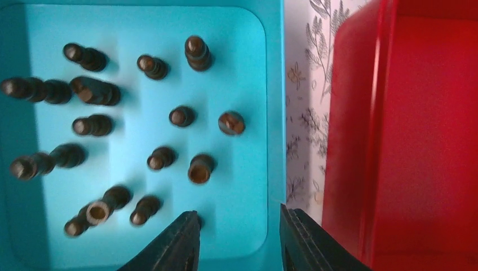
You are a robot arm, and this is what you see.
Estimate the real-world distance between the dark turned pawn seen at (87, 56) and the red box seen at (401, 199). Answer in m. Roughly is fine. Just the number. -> 0.24
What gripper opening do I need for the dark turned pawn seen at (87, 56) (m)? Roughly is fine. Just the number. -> 0.01
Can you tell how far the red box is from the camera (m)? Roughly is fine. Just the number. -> 0.19
